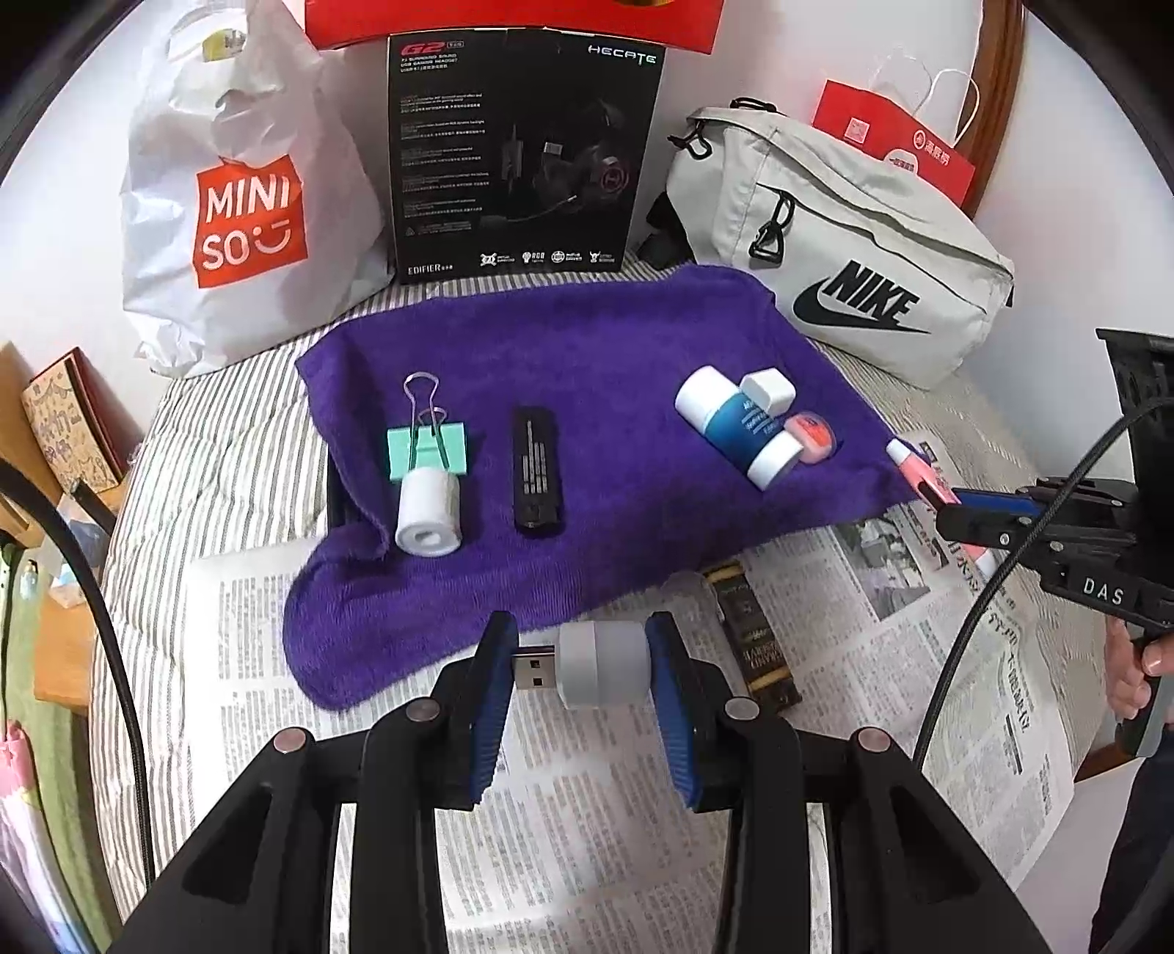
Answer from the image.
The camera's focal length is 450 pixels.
<question>What are the camera-frame x, y, z coordinates of the green binder clip, in millimeters? The axes are x right, y down, z forward.</question>
<answer>(-79, -31, 222)</answer>
<question>What are the coordinates, in millimeters, of the black-and-gold tube in a camera-centered frame with axes x right, y down, z forward?</question>
<answer>(80, 60, 190)</answer>
<question>Tell me the x, y and z of the white roll as seen from the camera, in millimeters, with x right, y down, z forward.</question>
<answer>(-64, 1, 187)</answer>
<question>Give the 3D coordinates of the small white USB plug-in light relative to the camera origin, in millimeters, with the axis convention x right, y down, z forward.</question>
<answer>(5, 36, 101)</answer>
<question>Tell me the x, y and z of the blue-and-white bottle as seen from the camera, in millimeters, with x right, y down, z forward.</question>
<answer>(87, -44, 234)</answer>
